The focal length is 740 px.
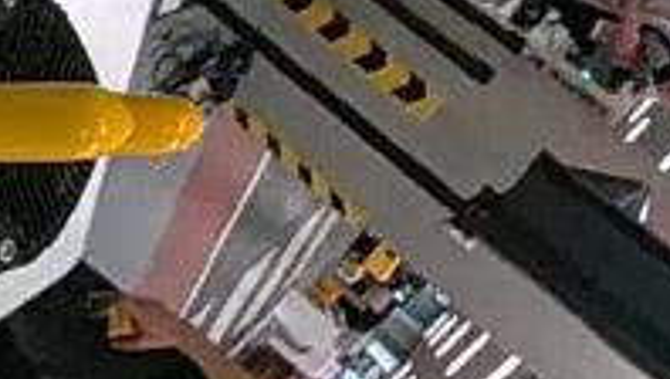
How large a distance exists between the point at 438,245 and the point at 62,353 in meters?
1.84

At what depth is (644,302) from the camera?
72.03 inches

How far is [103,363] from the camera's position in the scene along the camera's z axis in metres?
1.32

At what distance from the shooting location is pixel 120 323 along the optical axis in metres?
1.26

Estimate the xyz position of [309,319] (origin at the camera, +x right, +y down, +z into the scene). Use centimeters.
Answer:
(-36.8, 183.9, 1069.3)

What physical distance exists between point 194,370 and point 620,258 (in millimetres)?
1072

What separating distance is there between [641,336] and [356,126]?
87.3cm

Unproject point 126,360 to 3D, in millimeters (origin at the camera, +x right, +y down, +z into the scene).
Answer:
(-371, 302, 1334)

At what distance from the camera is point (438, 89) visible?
2.76 metres

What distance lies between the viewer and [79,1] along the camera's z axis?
622 mm

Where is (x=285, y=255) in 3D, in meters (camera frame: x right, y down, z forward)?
(-0.504, 0.659, 7.584)

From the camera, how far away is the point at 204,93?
2869 mm

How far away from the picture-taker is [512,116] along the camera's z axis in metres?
2.73

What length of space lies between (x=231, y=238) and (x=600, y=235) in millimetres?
3930

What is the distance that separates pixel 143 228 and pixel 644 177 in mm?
2525

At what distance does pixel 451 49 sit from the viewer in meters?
2.53

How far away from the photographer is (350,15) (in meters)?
2.82
